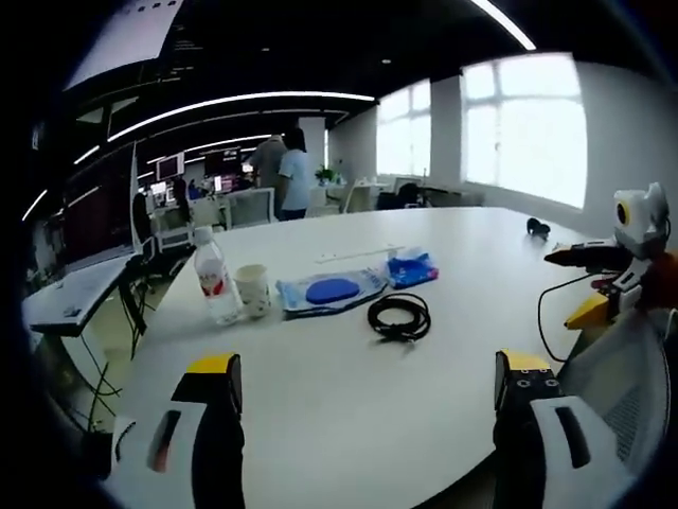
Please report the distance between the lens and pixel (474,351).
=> 29.4 cm
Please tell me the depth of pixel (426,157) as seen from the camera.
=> 330.2 cm
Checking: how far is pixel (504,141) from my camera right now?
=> 203.1 cm
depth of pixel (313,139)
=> 513.7 cm
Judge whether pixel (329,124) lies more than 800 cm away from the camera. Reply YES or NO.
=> NO
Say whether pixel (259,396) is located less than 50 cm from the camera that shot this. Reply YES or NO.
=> YES
